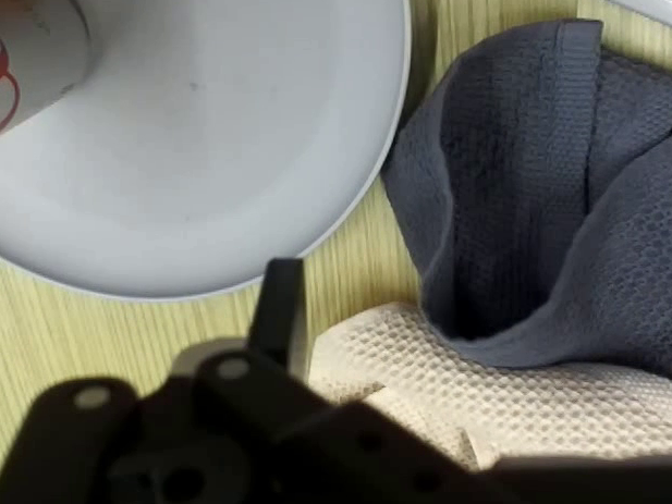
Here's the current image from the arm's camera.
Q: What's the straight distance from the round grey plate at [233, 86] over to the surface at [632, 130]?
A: The straight-line distance between the round grey plate at [233, 86] and the surface at [632, 130] is 6.7 inches.
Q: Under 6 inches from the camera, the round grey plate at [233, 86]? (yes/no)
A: No
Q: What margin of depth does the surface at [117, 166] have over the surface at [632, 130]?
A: The depth offset of the surface at [117, 166] relative to the surface at [632, 130] is 2.8 inches.
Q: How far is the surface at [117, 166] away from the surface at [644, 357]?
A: The distance separating the surface at [117, 166] and the surface at [644, 357] is roughly 10.1 inches.
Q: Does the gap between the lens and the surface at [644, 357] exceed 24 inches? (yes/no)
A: No
